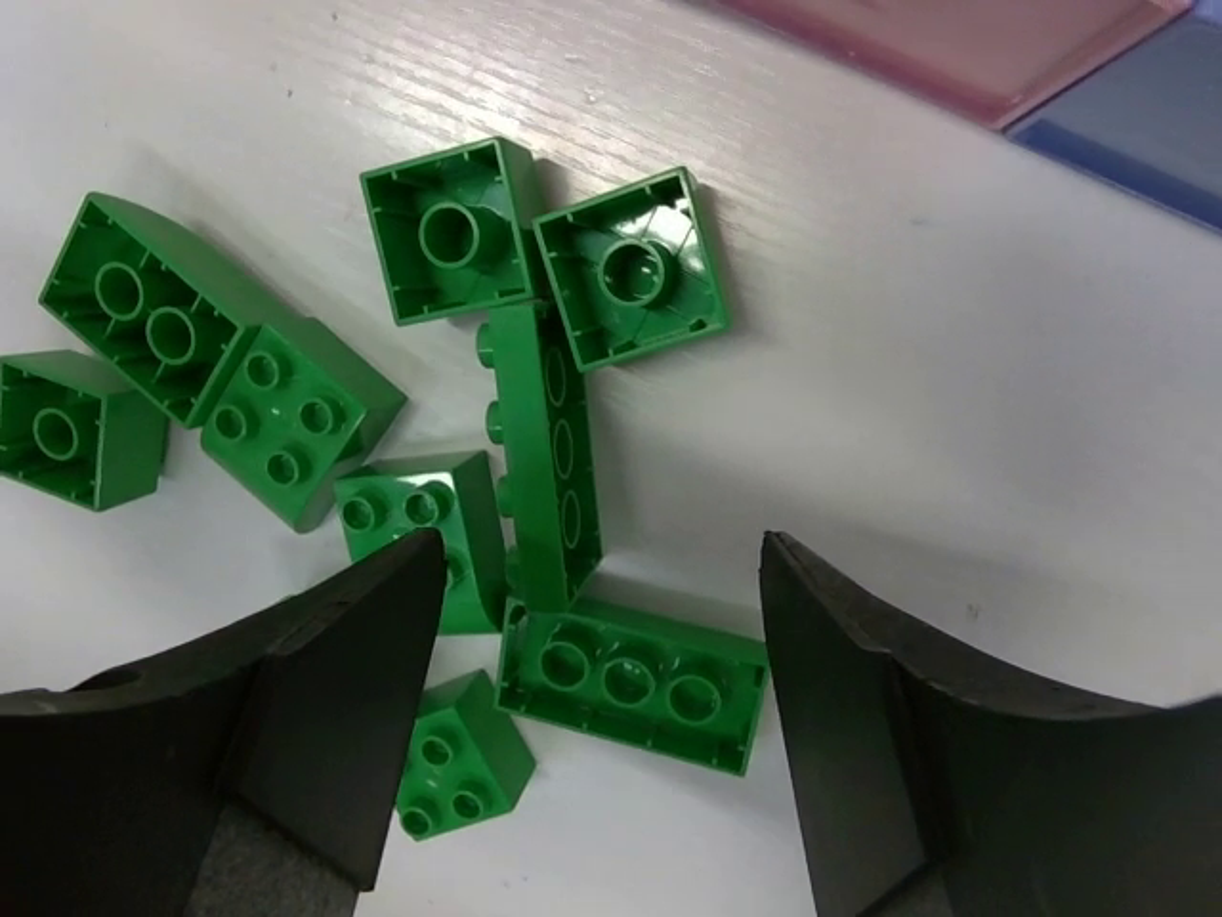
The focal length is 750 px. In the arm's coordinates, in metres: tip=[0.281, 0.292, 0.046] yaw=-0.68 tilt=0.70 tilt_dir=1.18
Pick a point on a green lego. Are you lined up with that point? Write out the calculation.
Green lego: pixel (83, 438)
Going straight down, the gripper lands at: (634, 508)
Offset right in the image ~ -0.134 m
Offset up in the image ~ 0.015 m
Image right, in the arm's axes = (cos(yaw), sin(yaw)) = (cos(-0.68), sin(-0.68)) = (0.778, -0.629)
Image up, in the arm's axes = (-sin(yaw), cos(yaw)) = (0.629, 0.778)
Move = offset right * image right + offset up * image up = -0.134 * (0.778, -0.629) + 0.015 * (0.629, 0.778) = (-0.095, 0.096) m
Goal = tip + move = (0.281, 0.292) + (-0.095, 0.096) = (0.186, 0.388) m
Distance to move = sqrt((-0.095)**2 + 0.096**2) = 0.135 m
Lined up (within 0.02 m)? 0.135 >= 0.02, so no
